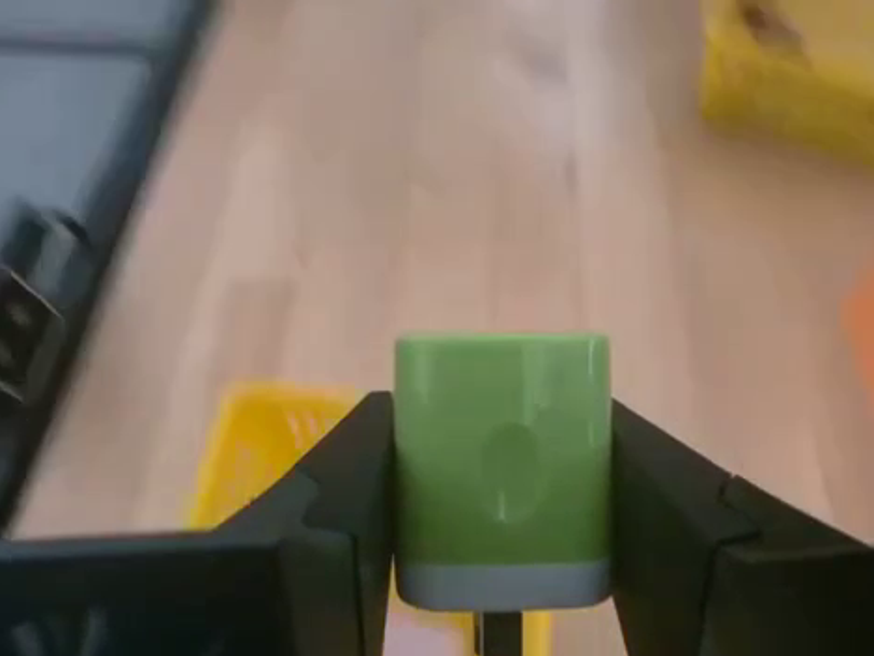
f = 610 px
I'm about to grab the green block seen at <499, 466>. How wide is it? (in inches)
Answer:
1.1 inches
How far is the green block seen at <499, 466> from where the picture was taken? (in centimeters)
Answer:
7.7 centimeters
